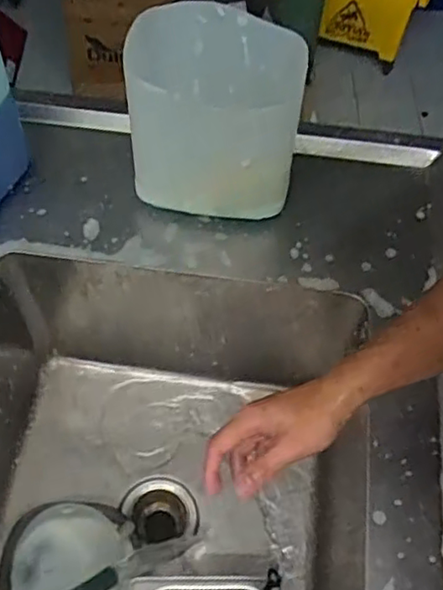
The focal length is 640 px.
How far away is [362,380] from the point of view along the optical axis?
54.6cm

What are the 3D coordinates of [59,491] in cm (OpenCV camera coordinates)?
(-23.7, 28.7, 92.2)

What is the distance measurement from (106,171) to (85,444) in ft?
1.352

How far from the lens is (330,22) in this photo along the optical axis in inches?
83.91

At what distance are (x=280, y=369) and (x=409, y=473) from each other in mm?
334

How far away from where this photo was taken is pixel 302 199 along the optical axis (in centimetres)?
82.8

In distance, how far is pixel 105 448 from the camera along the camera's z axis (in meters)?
0.965

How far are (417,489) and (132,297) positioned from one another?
0.427 m

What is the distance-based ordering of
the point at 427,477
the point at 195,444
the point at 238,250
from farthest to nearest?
the point at 195,444, the point at 238,250, the point at 427,477

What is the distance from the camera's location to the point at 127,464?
0.956 meters

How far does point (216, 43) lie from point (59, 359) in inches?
21.72

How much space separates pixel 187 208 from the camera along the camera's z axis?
2.621 ft

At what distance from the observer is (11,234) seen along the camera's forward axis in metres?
0.795

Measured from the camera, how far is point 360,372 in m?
0.546

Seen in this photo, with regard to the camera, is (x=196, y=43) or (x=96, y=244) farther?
(x=96, y=244)

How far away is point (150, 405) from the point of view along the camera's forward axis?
100.3cm

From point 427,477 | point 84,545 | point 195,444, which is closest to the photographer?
point 427,477

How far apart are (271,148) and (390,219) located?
208 millimetres

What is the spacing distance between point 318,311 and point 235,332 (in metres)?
0.148

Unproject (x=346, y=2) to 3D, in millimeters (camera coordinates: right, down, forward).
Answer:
(412, -964, 2107)

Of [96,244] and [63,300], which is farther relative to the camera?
[63,300]

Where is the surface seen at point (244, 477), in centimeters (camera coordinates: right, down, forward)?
(1.9, 15.2, 53.1)

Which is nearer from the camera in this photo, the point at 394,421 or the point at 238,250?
the point at 394,421
